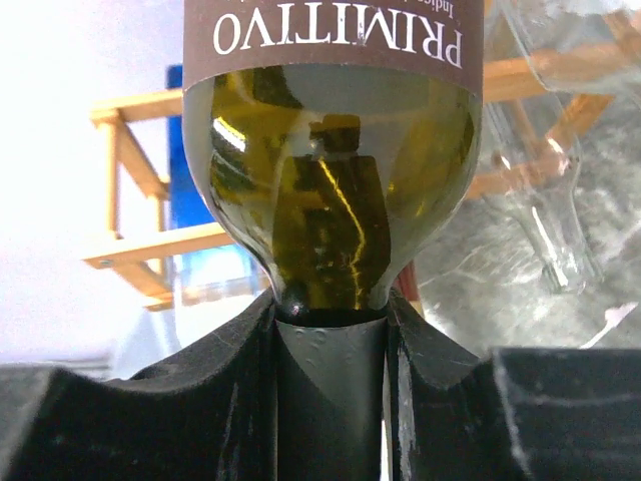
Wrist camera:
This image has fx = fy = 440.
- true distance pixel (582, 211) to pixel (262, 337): 27.9 centimetres.
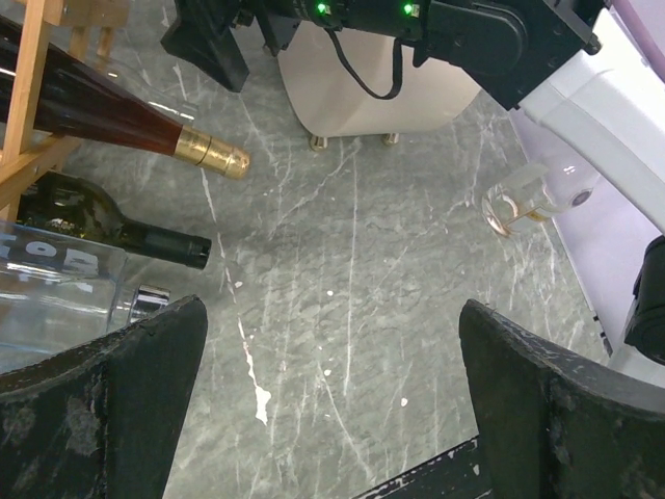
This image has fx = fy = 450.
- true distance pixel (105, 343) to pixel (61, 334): 22.1 centimetres.
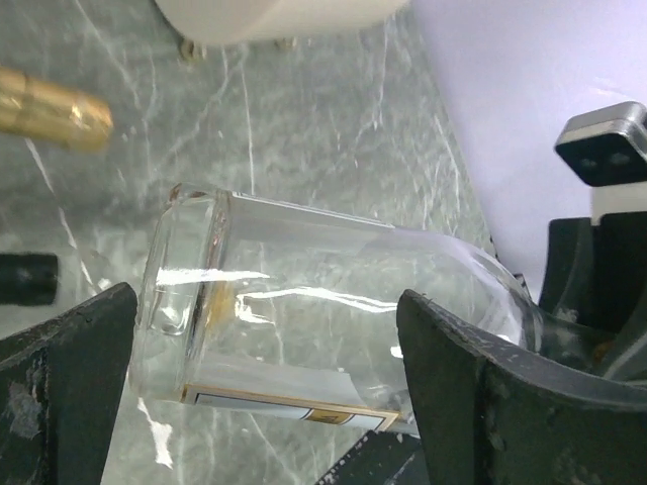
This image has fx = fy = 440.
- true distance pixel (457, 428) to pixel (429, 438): 2.5 centimetres.
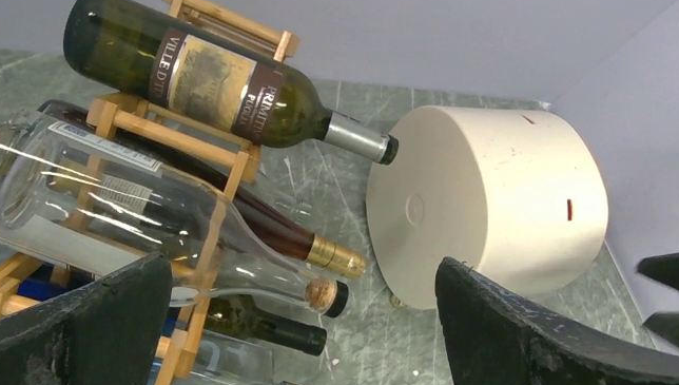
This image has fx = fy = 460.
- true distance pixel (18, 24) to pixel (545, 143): 64.9 centimetres.
